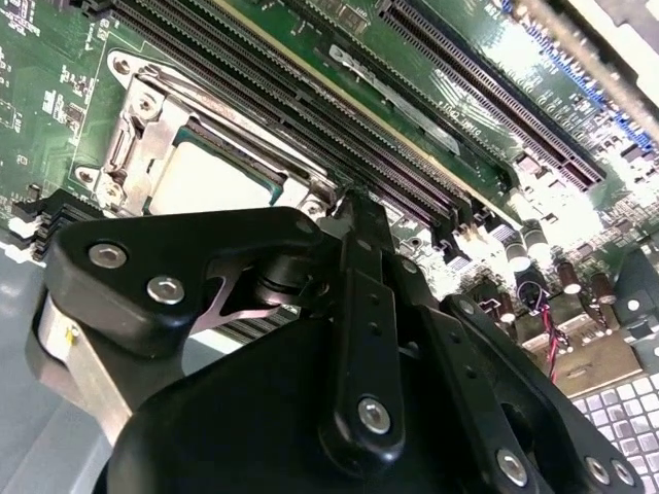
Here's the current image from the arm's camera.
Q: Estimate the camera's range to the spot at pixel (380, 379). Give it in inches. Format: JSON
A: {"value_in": 2.9}
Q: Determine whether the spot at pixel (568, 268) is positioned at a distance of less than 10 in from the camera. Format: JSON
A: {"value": true}
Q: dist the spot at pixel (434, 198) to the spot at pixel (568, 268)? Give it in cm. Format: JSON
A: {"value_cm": 6.7}
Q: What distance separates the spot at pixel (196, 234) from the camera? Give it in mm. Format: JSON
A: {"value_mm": 93}
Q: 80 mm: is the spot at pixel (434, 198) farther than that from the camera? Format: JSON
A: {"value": true}
